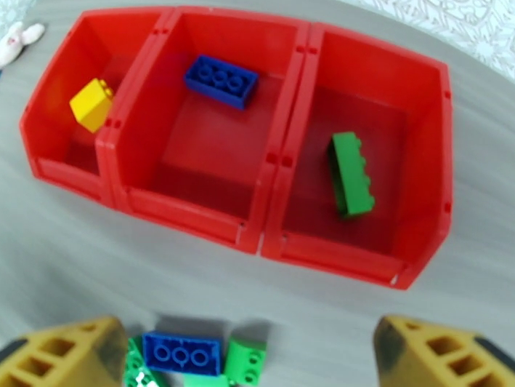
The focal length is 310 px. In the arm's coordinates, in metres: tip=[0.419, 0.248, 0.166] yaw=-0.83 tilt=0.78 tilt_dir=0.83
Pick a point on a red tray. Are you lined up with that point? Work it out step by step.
Red tray: at (283, 158)
Where the gripper would land if it went straight down: (274, 301)
Error right in the picture ~ 0.009 m
Error up in the picture ~ 0.089 m
Picture right, in the arm's axes = (cos(yaw), sin(yaw)) = (cos(-0.83), sin(-0.83)) = (0.675, -0.738)
Picture up, in the arm's axes = (-sin(yaw), cos(yaw)) = (0.738, 0.675)
Move = error right * picture right + error up * picture up = 0.009 * (0.675, -0.738) + 0.089 * (0.738, 0.675) = (0.072, 0.053) m
New position = tip + move = (0.419, 0.248) + (0.072, 0.053) = (0.491, 0.301) m
Distance to move = sqrt(0.072**2 + 0.053**2) = 0.089 m
Lined up (within 0.02 m)? 0.089 >= 0.02, so no
